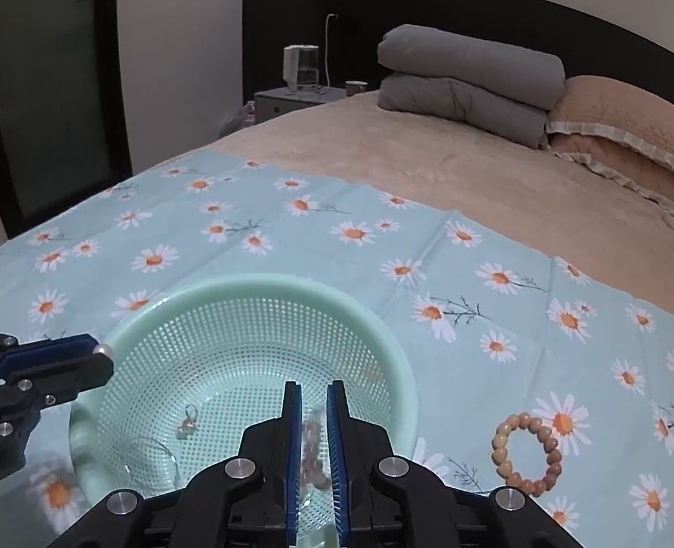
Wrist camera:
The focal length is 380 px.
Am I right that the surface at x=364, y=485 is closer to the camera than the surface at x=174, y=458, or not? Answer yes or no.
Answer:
yes
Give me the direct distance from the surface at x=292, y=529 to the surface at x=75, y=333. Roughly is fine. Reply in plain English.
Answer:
35 cm
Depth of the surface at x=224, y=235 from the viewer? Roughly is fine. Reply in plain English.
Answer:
It's 48 cm away.
